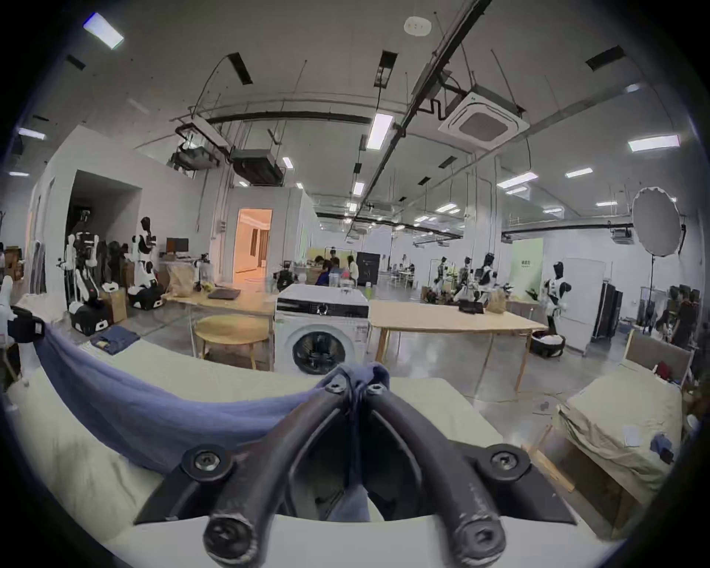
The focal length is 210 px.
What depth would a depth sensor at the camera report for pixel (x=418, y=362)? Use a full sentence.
From the lens, pixel (x=418, y=362) is about 2.38 meters away.
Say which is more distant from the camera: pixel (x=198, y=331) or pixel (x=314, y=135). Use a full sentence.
Of pixel (x=198, y=331) and pixel (x=314, y=135), the one farther from the camera is pixel (x=314, y=135).
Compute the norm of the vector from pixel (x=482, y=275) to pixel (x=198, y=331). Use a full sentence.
As the crow flies, pixel (x=482, y=275) to pixel (x=198, y=331) is 4.30 meters.
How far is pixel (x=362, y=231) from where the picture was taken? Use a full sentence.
The range from the camera to pixel (x=362, y=231) is 8.15 meters.
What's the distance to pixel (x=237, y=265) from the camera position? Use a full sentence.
Pixel (x=237, y=265) is at a depth of 6.09 meters.
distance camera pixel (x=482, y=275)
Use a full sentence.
Measured from the camera, pixel (x=482, y=275) is 3.52 meters away.
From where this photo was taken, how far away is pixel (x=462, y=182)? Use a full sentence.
From where the picture was taken, pixel (x=462, y=182) is about 6.13 meters away.
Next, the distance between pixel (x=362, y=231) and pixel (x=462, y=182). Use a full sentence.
A straight line from pixel (x=362, y=231) to pixel (x=462, y=182) would be 4.21 meters long.
